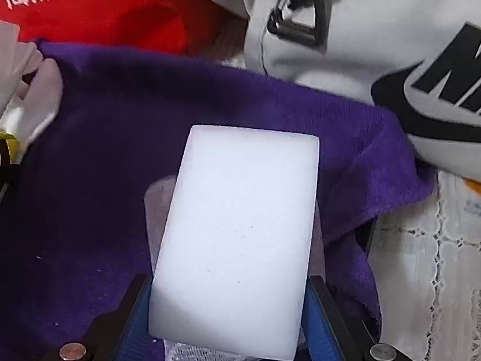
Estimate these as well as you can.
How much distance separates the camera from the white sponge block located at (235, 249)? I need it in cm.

roughly 11.5 cm

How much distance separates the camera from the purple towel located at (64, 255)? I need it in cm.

roughly 18.5 cm

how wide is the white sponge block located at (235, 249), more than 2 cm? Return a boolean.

true

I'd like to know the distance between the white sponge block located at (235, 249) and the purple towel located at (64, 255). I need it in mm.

roughly 120 mm

